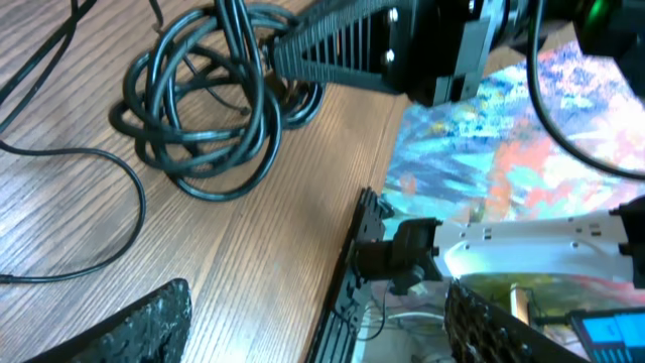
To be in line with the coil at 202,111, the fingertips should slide 15.3 cm to the left.
